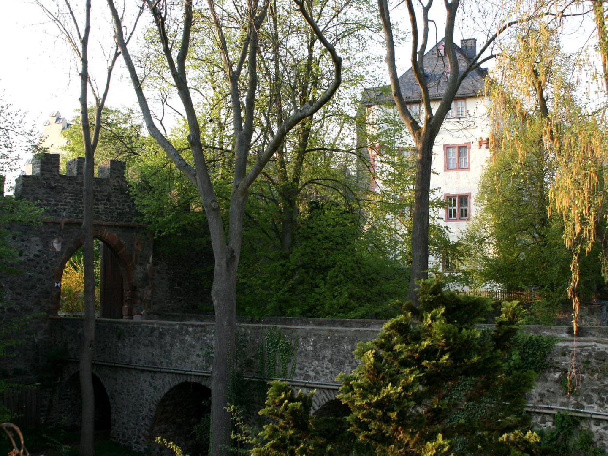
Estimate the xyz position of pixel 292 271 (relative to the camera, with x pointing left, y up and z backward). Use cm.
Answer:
(29, -109, -1833)

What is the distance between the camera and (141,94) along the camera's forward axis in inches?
526

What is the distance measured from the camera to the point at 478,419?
7.45 metres

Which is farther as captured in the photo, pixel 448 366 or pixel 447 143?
pixel 447 143

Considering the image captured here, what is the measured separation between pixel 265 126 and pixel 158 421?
24.8 ft

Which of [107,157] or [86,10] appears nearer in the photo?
[86,10]

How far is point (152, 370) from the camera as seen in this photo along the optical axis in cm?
1497

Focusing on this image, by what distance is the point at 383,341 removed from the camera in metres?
7.30

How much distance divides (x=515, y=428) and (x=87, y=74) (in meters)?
12.1

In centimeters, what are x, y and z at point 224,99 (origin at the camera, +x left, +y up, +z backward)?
(201, 326, -1866)

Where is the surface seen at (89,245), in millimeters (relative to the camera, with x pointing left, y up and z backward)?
(4675, -392, -16164)

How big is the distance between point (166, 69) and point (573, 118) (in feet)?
41.4

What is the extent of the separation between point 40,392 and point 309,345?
9294 millimetres

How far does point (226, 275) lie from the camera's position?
499 inches

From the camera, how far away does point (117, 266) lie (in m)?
21.7

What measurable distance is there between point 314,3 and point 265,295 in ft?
23.0

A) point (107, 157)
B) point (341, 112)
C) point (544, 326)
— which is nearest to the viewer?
point (544, 326)

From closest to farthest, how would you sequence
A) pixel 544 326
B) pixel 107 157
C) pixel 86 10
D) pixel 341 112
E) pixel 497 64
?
pixel 497 64, pixel 544 326, pixel 86 10, pixel 341 112, pixel 107 157

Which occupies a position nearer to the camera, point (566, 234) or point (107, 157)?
point (566, 234)

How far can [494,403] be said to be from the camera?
8072 mm

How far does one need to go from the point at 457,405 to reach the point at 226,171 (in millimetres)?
11919

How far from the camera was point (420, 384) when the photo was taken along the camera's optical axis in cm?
730

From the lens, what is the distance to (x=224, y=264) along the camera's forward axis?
12610 millimetres
